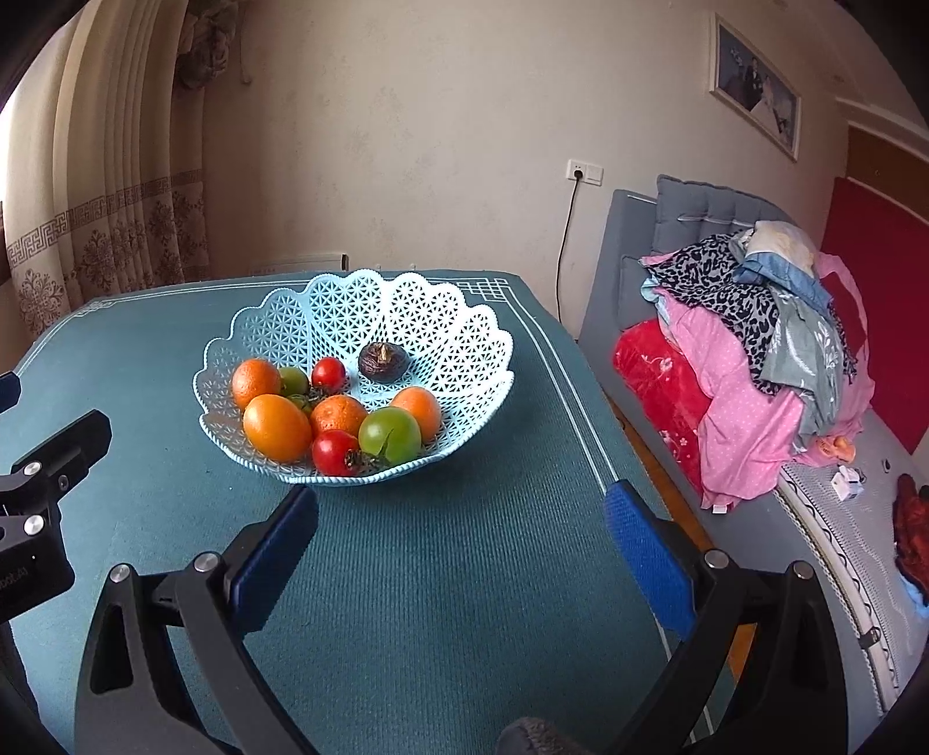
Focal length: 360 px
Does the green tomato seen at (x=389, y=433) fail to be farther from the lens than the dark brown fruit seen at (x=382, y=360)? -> Yes
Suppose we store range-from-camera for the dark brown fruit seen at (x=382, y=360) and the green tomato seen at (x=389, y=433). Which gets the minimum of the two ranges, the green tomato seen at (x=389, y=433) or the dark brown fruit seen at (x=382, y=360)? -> The green tomato
